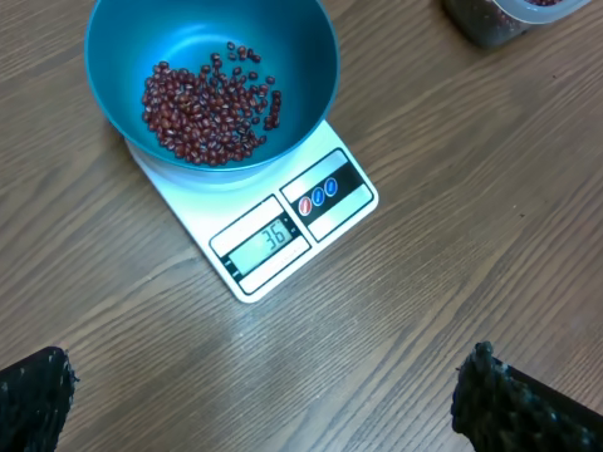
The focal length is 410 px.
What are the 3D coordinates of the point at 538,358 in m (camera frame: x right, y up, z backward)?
(0.211, -0.119, -0.378)

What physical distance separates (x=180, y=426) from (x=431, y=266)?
249 mm

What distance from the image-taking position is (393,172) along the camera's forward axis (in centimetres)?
38.6

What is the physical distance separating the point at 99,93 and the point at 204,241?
12.8 cm

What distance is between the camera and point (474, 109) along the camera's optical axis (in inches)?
16.48

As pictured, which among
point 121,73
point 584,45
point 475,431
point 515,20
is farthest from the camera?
point 584,45

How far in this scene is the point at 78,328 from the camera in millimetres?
303

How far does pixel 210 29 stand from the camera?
0.328 metres

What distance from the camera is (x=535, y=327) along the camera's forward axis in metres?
0.384

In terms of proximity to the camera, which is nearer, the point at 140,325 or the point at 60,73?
the point at 140,325

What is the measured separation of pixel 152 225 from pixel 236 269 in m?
0.081

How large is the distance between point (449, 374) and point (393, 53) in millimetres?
307

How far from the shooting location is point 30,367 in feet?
0.251

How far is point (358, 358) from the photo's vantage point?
34.4 cm

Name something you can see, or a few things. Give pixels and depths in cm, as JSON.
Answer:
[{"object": "white kitchen scale", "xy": [333, 226], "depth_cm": 34.7}, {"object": "display", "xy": [270, 236], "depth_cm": 33.0}, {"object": "blue bowl", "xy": [119, 50], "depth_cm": 28.0}]

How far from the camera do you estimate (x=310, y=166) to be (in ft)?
1.136

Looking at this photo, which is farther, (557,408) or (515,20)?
(515,20)

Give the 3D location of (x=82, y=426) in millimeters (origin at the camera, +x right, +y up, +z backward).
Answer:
(-163, -149, -290)
